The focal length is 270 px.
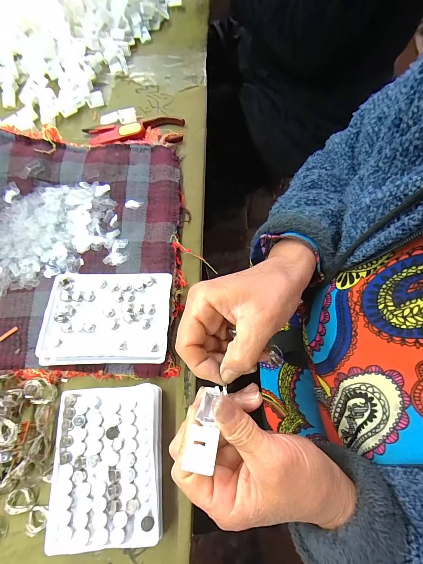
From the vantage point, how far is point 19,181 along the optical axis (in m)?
0.36

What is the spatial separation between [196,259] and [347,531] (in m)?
0.28

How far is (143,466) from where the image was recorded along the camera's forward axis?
216 mm

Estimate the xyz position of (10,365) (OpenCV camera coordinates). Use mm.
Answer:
(-211, 91, 270)

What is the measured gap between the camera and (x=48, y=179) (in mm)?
377

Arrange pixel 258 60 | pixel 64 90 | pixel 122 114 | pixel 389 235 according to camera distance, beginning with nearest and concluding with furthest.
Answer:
pixel 389 235 → pixel 122 114 → pixel 64 90 → pixel 258 60

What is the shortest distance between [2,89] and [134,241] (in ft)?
1.40

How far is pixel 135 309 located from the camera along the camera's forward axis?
0.914 feet

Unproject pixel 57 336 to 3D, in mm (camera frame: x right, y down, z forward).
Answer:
(-159, 60, 268)

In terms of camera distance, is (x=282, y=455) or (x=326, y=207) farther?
(x=326, y=207)

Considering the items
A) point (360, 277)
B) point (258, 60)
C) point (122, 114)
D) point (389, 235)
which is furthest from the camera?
point (258, 60)

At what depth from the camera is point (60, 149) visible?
0.40 meters

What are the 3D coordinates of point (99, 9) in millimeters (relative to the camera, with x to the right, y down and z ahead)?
(-204, -485, 560)

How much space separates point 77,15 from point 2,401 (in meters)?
0.65

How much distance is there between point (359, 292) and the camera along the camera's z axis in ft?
0.68

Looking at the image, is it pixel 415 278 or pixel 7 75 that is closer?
pixel 415 278

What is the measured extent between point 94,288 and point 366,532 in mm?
308

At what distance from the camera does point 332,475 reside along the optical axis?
0.16m

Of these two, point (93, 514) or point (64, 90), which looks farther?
point (64, 90)

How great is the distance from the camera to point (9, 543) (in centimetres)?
20.7

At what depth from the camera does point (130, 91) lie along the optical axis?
20.09 inches

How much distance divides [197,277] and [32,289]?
0.629 feet
